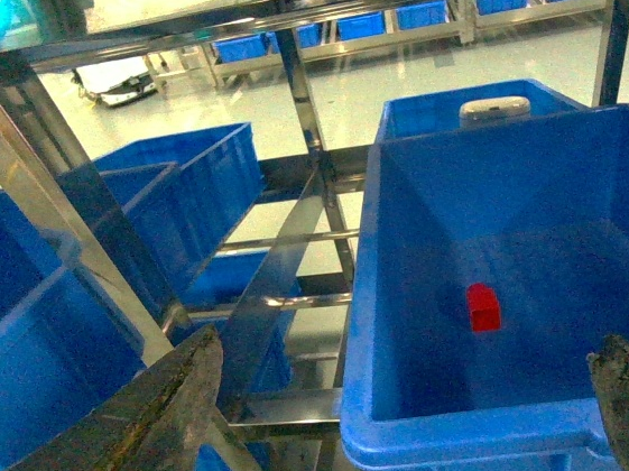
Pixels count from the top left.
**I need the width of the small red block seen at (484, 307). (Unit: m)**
Approximately 0.036 meters.

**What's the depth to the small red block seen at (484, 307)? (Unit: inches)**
Approximately 19.7 inches.

